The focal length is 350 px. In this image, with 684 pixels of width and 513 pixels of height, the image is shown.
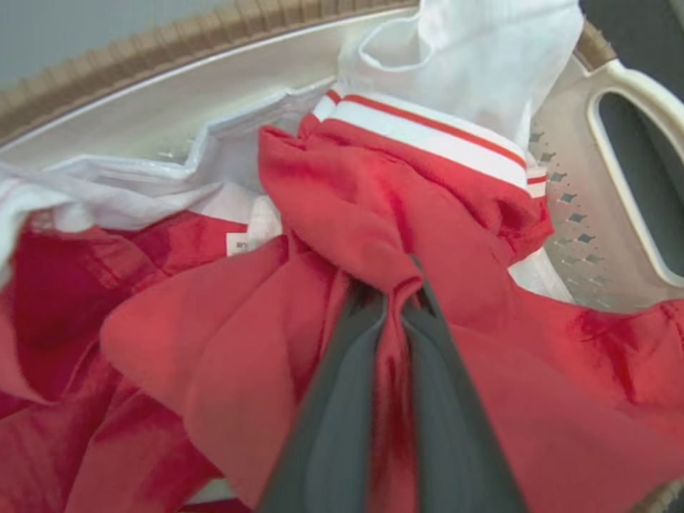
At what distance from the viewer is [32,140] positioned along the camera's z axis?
0.116m

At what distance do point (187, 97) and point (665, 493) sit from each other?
9.43 inches

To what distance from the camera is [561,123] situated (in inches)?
6.35

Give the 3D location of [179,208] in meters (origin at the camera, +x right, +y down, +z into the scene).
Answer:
(-0.073, -0.022, 0.166)

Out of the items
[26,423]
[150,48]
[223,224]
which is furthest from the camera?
[223,224]

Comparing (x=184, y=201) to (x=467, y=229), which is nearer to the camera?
(x=467, y=229)

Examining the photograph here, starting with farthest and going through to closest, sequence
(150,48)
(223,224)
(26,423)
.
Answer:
(223,224) > (26,423) > (150,48)

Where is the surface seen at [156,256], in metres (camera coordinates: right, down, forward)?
(-0.083, -0.001, 0.167)

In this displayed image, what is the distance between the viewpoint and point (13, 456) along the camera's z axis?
12.7cm

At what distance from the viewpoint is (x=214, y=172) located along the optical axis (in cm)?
16.5

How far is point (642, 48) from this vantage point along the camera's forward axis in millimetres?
224

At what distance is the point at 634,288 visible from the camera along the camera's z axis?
6.37 inches

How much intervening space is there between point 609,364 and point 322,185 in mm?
153

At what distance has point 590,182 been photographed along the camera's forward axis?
0.537 feet

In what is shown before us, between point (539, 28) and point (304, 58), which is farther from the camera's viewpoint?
point (304, 58)

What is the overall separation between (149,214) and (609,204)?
0.218 m

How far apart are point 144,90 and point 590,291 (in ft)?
0.774

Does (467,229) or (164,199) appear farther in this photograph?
(164,199)

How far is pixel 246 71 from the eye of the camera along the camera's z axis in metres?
0.134

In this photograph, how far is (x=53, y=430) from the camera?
0.423ft

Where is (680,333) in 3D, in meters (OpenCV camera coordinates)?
(0.148, 0.035, 0.132)

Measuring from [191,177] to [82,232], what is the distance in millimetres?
45

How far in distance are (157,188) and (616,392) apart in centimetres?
21.8
